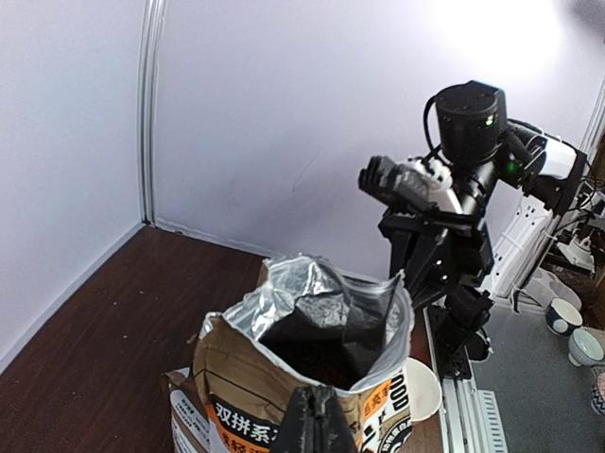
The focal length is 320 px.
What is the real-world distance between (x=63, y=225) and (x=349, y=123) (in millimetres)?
606

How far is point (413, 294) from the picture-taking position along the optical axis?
250 millimetres

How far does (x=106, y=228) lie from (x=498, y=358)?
908 millimetres

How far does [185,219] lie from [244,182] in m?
0.202

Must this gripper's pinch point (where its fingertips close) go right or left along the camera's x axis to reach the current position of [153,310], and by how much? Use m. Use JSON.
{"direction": "left", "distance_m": 0.287}

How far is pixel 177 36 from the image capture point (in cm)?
56.8

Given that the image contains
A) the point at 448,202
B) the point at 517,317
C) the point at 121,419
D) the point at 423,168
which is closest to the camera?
the point at 423,168

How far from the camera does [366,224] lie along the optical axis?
2.393 feet

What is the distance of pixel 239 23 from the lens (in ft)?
1.793

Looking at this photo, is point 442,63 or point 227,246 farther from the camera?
point 227,246

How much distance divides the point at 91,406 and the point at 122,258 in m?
0.360

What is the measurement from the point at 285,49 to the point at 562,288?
3.324ft

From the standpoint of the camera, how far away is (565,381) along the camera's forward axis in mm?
507

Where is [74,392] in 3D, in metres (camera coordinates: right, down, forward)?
(-0.351, 0.232, 0.345)

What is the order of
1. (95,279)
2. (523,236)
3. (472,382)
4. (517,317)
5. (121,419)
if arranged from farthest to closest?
(517,317) → (95,279) → (472,382) → (523,236) → (121,419)

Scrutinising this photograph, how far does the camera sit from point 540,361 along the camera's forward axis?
0.559 m

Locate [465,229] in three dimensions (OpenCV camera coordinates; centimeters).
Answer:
(12.4, -0.5, 23.4)

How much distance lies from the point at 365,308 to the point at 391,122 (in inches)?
19.12

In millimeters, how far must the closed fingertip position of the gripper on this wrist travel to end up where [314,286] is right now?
153

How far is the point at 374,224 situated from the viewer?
0.726m

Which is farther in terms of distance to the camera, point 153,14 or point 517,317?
point 517,317

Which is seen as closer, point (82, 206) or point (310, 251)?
point (82, 206)

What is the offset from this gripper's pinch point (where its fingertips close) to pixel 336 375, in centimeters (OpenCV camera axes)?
(2.1, 6.5, 16.0)

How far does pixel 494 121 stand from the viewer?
233 millimetres

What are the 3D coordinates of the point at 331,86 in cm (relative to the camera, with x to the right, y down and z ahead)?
(4.2, -30.3, 59.4)

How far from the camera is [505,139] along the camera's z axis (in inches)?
10.44

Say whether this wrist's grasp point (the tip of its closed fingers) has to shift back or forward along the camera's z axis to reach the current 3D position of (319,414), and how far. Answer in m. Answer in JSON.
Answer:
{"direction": "back", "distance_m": 0.019}
